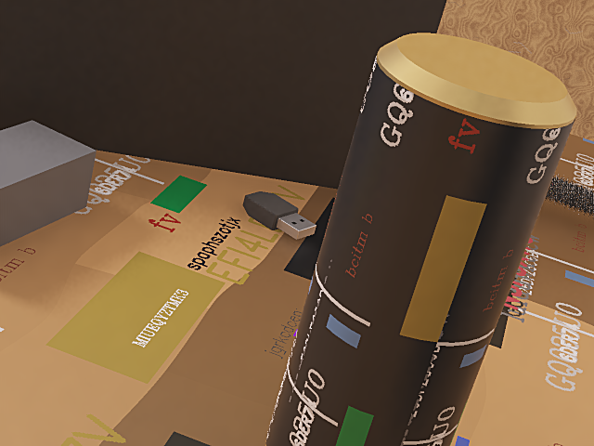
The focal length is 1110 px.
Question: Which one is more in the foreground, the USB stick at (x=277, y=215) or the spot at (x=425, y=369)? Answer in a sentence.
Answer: In the depth comparison of the USB stick at (x=277, y=215) and the spot at (x=425, y=369), the closer one is the spot at (x=425, y=369).

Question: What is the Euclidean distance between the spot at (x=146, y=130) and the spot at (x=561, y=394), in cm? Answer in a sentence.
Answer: A string stretched from the spot at (x=146, y=130) to the spot at (x=561, y=394) would measure 22 cm.

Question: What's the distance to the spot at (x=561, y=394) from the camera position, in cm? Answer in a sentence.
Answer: From the viewpoint of this photo, the spot at (x=561, y=394) is 41 cm away.

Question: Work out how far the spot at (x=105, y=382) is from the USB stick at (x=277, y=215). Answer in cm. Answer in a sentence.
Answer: From the spot at (x=105, y=382) to the USB stick at (x=277, y=215) it is 14 cm.

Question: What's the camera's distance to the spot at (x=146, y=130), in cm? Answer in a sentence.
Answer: From where the picture was taken, the spot at (x=146, y=130) is about 50 cm away.

